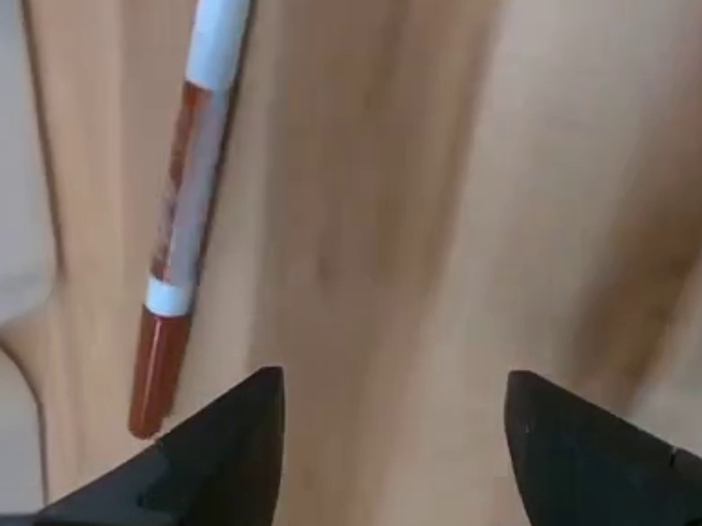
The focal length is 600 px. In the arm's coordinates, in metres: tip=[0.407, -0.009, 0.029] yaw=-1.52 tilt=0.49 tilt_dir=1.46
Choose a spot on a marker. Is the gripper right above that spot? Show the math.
Marker: at (213, 37)
Where the gripper would land: (447, 360)
Offset right in the picture ≈ -0.051 m
Offset up in the picture ≈ 0.067 m
Picture right, in the arm's axes = (cos(yaw), sin(yaw)) = (cos(-1.52), sin(-1.52)) = (0.051, -0.999)
Picture up, in the arm's axes = (-sin(yaw), cos(yaw)) = (0.999, 0.051)
Move = offset right × picture right + offset up × picture up = -0.051 × (0.051, -0.999) + 0.067 × (0.999, 0.051) = (0.064, 0.054) m
Goal = tip + move = (0.407, -0.009) + (0.064, 0.054) = (0.471, 0.045) m
Length of the move = √(0.064² + 0.054²) = 0.084 m
Lined up (within 0.02 m)? 0.084 ≥ 0.02, so no
